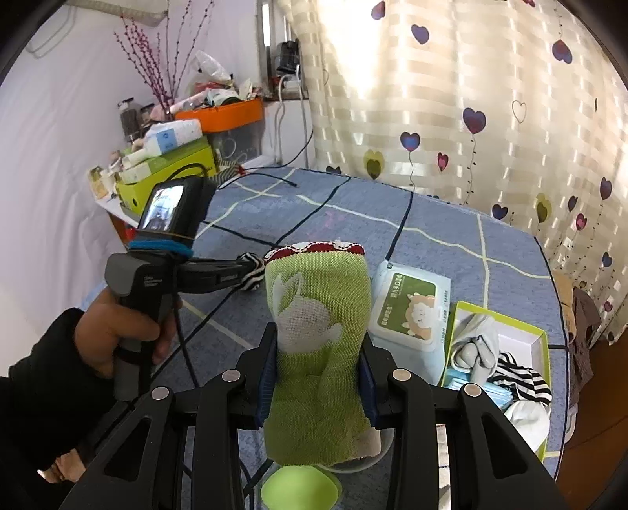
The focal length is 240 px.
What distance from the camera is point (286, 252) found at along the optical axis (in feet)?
0.379

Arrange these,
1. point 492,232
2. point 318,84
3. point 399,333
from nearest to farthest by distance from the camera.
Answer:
1. point 399,333
2. point 492,232
3. point 318,84

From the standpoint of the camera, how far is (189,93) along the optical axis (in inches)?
22.00

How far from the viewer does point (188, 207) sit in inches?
6.91

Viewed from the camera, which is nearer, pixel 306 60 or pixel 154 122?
pixel 306 60

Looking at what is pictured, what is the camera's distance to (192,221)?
7.14 inches

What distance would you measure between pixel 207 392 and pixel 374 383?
0.057m

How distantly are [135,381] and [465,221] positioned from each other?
0.582m

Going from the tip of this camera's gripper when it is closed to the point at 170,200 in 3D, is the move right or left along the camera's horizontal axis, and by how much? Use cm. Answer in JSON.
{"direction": "left", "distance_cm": 12.6}

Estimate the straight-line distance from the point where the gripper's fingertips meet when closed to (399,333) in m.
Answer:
0.090

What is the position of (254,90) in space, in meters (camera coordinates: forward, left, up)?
(0.594, 0.183, 0.551)

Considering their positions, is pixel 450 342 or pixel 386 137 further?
pixel 386 137

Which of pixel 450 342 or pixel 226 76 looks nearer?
pixel 450 342

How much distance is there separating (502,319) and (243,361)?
0.988ft

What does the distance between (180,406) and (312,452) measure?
62mm

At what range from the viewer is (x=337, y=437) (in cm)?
9.1

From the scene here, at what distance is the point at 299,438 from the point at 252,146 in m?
0.842

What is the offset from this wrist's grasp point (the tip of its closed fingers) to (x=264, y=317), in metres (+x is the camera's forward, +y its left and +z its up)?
(0.157, 0.061, -0.026)

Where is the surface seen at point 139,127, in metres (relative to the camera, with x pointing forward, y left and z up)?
(0.728, 0.767, 0.616)

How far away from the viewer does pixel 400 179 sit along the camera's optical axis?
0.526 metres

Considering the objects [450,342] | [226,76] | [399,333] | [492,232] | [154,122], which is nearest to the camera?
[399,333]

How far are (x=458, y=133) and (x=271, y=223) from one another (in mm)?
490

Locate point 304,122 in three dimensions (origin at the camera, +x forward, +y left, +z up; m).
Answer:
(0.651, 0.027, 0.444)

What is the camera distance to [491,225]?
1.374 ft

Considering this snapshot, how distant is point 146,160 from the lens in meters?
0.476

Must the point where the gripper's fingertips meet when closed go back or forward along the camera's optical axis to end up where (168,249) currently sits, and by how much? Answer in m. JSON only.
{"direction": "forward", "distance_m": 0.035}

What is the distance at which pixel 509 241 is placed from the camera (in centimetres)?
37.8
